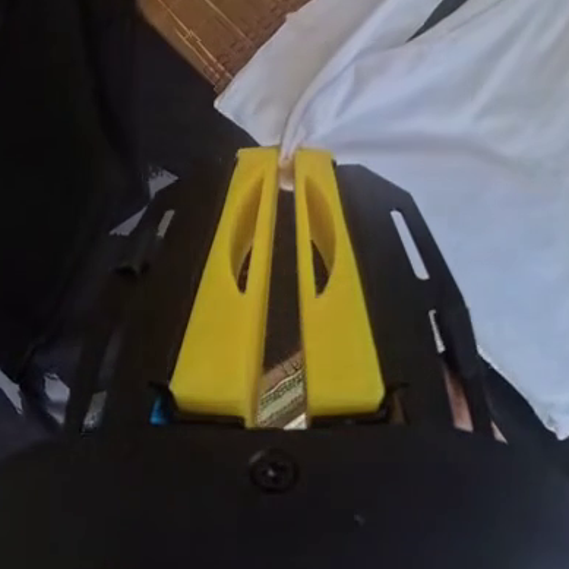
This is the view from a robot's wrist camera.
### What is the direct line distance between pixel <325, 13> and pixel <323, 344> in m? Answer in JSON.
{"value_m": 0.234}

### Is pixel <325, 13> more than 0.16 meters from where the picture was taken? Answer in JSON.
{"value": true}

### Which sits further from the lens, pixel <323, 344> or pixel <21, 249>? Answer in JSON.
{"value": "pixel <21, 249>"}

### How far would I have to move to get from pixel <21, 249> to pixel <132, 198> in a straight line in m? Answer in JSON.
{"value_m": 0.103}

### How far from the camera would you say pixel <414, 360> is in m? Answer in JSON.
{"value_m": 0.073}

